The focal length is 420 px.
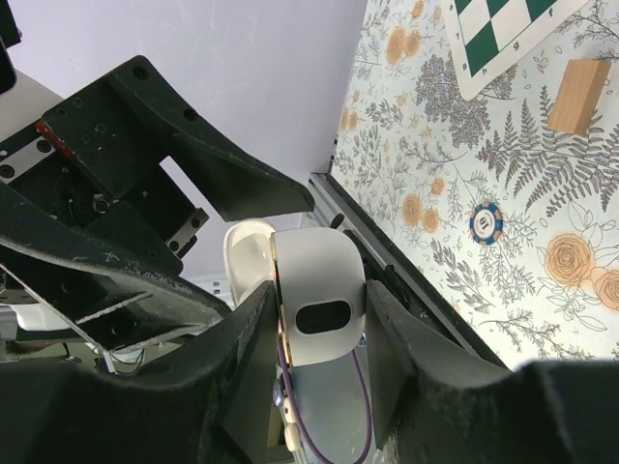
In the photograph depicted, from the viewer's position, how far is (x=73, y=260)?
163mm

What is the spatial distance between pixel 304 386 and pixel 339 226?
374 mm

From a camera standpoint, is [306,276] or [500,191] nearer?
[306,276]

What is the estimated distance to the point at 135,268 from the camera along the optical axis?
0.535 ft

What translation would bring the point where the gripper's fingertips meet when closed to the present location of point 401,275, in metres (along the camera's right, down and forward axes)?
(0.113, 0.035, 0.379)

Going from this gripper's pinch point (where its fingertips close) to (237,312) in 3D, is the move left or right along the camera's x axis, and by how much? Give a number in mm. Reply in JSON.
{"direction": "left", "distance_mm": 23}

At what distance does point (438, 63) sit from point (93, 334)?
1.404 ft

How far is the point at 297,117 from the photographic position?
774mm

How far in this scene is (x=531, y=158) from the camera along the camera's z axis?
34.1cm

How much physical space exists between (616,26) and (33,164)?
0.362 metres

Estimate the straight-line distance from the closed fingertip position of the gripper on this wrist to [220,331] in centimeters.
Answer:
5.8

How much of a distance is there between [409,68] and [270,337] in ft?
1.565

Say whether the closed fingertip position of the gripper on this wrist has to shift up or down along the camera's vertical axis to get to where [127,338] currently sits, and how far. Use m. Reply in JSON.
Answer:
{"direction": "down", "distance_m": 0.030}

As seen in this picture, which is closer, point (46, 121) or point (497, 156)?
point (46, 121)

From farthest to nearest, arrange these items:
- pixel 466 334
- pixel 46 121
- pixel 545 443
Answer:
pixel 466 334
pixel 46 121
pixel 545 443

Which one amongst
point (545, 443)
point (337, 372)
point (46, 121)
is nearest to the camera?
point (545, 443)

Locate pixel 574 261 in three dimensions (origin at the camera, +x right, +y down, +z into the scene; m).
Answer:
(0.198, 0.022, 0.304)

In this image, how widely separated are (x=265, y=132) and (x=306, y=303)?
674mm

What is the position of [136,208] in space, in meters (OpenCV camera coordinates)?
(-0.095, -0.013, 0.234)

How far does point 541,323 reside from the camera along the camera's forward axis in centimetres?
32.9

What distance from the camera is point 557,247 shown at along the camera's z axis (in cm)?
31.6

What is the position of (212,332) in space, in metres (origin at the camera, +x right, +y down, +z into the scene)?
(-0.022, 0.023, 0.097)

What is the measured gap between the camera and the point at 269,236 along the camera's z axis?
0.153m

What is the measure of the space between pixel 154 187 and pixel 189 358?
18.1 centimetres

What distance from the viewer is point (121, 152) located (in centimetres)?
21.6

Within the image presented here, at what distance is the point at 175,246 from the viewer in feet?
0.792
